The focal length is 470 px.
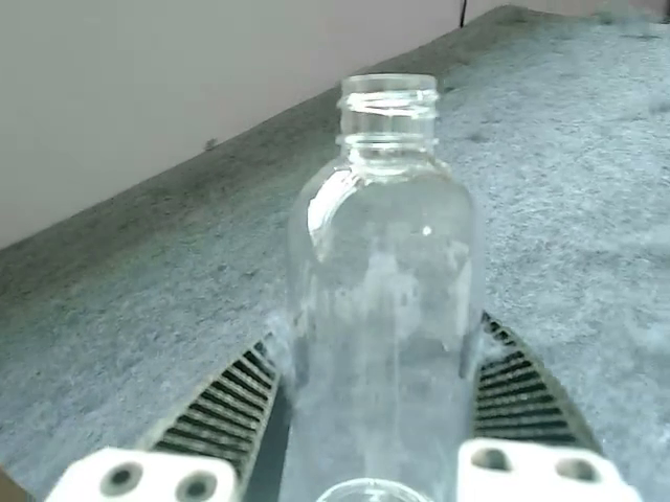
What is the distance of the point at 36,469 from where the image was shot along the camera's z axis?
242 mm

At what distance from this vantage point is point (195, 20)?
1.420ft

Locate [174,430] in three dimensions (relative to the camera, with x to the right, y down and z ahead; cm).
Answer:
(-3.0, 3.4, 8.8)

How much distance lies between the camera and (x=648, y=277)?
0.867 ft

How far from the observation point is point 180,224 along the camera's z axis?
39.3 centimetres

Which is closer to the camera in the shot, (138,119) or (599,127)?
(599,127)

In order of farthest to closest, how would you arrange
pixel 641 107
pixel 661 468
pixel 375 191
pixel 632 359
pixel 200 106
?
pixel 200 106 > pixel 641 107 > pixel 632 359 > pixel 661 468 > pixel 375 191

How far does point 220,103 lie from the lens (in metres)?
0.48

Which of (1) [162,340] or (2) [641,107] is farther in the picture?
(2) [641,107]

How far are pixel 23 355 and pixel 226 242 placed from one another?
151 mm

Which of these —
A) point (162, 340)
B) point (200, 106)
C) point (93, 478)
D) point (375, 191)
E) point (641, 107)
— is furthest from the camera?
point (200, 106)

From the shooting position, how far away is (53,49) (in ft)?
1.24

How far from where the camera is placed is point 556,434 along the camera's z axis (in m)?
0.08

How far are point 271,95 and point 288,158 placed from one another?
0.349 feet

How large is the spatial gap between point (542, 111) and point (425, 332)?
39.4 cm

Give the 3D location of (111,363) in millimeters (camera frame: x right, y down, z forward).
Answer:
(-135, 69, 289)

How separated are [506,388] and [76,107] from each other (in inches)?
16.80

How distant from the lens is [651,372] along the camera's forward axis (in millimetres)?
221

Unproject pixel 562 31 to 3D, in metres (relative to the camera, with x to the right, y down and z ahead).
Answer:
(0.270, -0.257, 0.560)

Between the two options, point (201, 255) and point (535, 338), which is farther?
point (201, 255)

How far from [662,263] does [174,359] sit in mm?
288

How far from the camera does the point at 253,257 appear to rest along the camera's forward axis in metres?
0.34

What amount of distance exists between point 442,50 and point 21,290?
51.2 centimetres
